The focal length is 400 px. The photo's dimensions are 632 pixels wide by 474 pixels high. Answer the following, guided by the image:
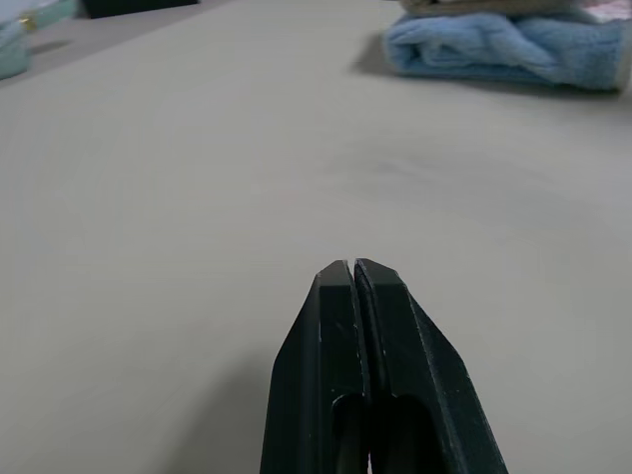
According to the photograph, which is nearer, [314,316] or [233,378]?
[314,316]

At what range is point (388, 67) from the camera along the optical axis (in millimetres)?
333

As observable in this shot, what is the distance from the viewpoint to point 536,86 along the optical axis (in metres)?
0.28

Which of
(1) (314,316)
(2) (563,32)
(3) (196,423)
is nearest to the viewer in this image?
(1) (314,316)

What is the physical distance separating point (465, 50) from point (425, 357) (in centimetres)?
29.5

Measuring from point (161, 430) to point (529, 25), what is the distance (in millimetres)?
321

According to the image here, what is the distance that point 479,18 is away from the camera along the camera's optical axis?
28.1 centimetres

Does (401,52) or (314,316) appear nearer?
(314,316)

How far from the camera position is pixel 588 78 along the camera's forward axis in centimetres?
26.7

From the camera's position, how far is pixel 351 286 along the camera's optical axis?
0.08m

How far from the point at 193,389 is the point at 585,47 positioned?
0.999 feet

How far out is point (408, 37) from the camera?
0.993 ft

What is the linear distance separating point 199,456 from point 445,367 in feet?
0.24

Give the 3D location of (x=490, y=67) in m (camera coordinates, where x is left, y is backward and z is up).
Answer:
(-0.131, -0.297, 0.128)

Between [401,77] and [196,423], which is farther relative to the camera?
[401,77]

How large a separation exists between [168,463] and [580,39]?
0.32 m

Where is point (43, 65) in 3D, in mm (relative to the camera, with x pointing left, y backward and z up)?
(293, -421, 185)

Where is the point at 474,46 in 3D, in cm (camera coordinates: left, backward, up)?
(-11.7, -29.0, 14.0)

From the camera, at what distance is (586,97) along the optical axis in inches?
10.29

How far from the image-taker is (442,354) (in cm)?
6.6

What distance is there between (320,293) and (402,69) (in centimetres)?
29.0

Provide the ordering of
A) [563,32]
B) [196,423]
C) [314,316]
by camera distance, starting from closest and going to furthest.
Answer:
[314,316]
[196,423]
[563,32]

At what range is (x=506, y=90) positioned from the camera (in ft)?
0.92
